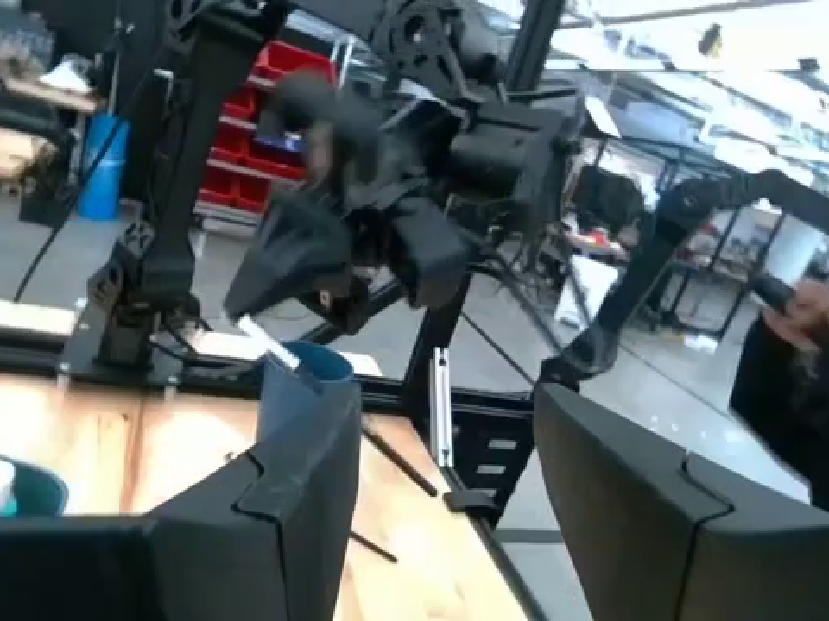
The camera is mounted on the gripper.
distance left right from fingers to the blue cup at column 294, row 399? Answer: 10.9 cm left to line up with the blue cup at column 294, row 399.
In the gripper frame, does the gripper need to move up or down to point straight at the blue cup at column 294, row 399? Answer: To aim directly at the blue cup at column 294, row 399, the end effector must shift, in its own frame, down.
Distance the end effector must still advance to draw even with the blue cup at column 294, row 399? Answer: About 36.0 cm, forward only.
